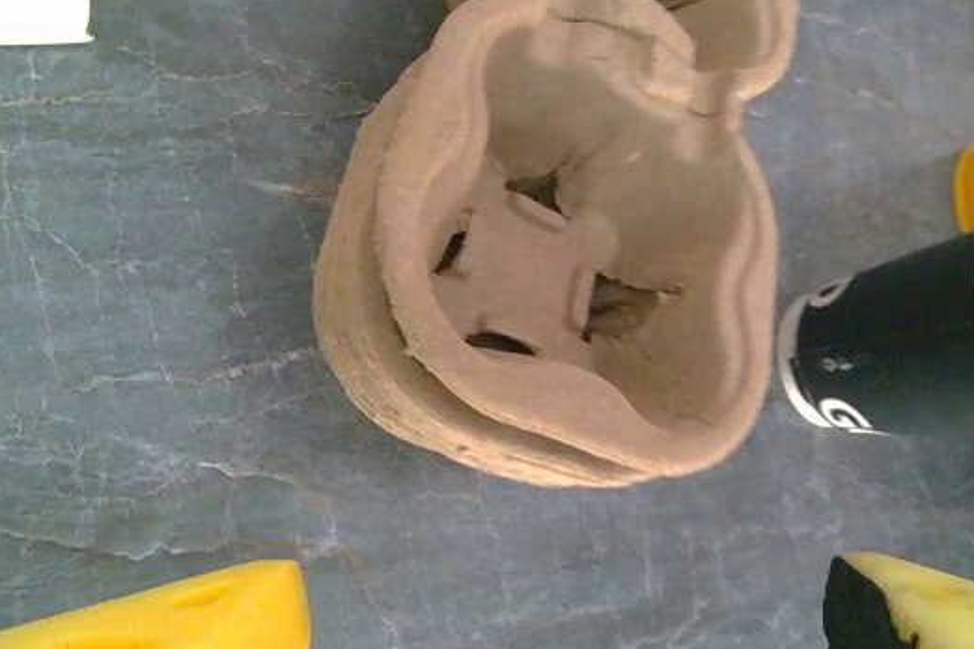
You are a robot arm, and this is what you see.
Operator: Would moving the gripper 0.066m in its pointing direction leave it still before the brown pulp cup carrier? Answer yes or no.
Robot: yes
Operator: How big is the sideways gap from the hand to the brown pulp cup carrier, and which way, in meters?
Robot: About 0.004m left, I think.
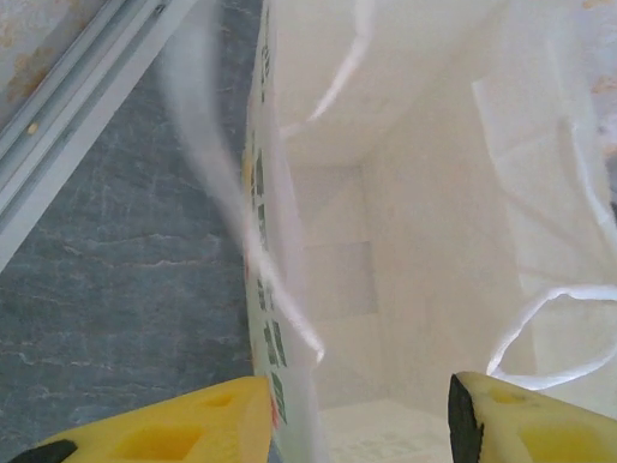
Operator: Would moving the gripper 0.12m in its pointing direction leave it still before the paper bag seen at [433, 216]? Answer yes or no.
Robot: yes
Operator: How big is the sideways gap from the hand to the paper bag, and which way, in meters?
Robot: About 0.050m right, I think.
